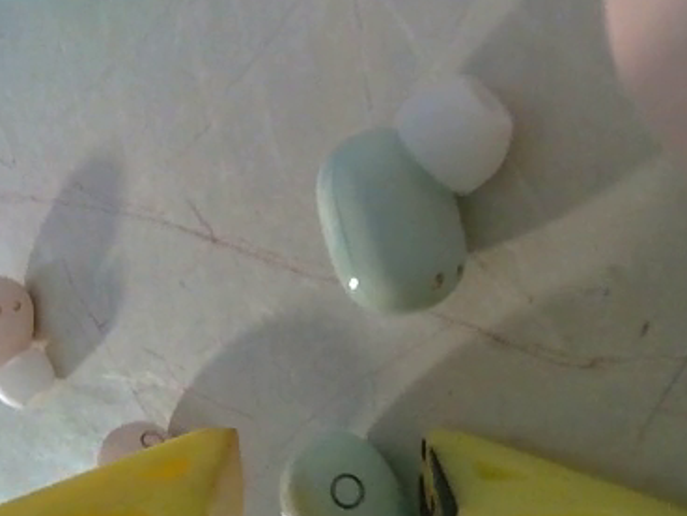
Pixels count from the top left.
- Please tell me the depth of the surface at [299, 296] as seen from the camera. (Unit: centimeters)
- 10.7 centimeters
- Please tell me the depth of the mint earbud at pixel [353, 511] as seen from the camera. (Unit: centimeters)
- 9.4 centimeters
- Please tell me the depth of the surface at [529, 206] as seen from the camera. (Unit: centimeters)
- 8.3 centimeters
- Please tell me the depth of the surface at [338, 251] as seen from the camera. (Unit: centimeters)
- 8.4 centimeters
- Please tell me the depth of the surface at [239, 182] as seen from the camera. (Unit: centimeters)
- 11.0 centimeters
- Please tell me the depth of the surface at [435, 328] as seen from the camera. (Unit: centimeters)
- 9.3 centimeters
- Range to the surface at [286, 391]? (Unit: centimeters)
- 11.2 centimeters
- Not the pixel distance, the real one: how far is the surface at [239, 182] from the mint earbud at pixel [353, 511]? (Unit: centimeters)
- 4.8 centimeters
